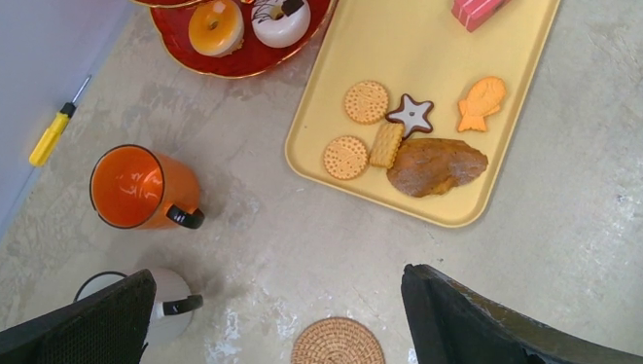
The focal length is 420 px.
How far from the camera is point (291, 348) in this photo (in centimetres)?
44.8

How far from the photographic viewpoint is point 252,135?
1.616ft

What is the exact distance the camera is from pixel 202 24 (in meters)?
0.49

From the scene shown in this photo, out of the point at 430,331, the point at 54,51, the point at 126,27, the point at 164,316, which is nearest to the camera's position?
the point at 430,331

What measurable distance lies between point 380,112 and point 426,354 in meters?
0.36

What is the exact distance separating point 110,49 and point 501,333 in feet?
1.97

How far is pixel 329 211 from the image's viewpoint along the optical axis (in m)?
0.46

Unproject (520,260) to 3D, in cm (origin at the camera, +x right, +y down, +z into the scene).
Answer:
(19.9, 7.8, 41.9)

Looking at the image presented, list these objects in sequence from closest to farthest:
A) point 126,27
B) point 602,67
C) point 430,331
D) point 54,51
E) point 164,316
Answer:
1. point 430,331
2. point 164,316
3. point 602,67
4. point 54,51
5. point 126,27

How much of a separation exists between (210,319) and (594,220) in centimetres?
41.6

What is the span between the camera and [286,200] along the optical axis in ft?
1.55

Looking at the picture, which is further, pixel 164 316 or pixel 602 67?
pixel 602 67

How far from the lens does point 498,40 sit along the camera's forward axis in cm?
45.2

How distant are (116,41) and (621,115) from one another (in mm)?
592

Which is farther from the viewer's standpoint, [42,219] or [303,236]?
[42,219]

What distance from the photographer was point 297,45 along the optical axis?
478mm

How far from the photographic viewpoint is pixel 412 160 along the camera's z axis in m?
0.43

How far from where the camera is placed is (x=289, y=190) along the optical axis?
475mm

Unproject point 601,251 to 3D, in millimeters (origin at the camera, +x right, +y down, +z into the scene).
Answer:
(270, 67, 407)

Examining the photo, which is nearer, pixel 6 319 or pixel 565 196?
pixel 565 196

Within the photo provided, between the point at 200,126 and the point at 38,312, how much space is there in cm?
32.2

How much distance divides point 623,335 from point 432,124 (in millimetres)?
271

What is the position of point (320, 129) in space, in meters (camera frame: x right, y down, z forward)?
(-0.002, -0.058, 0.475)
